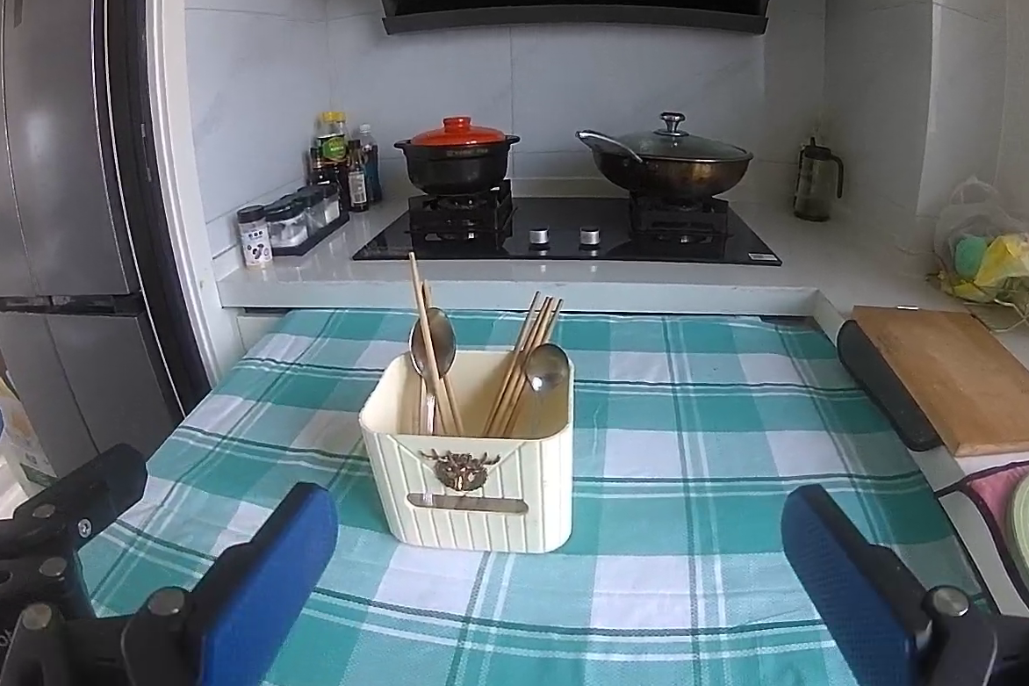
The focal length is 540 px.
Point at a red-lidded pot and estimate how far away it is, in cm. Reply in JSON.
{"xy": [462, 155], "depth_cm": 96.7}
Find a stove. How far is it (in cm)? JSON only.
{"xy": [496, 223], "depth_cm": 102.5}
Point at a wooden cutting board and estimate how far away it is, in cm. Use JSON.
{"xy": [979, 398], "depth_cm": 45.4}
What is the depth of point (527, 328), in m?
0.481
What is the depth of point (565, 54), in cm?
117.8
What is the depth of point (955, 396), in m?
0.463
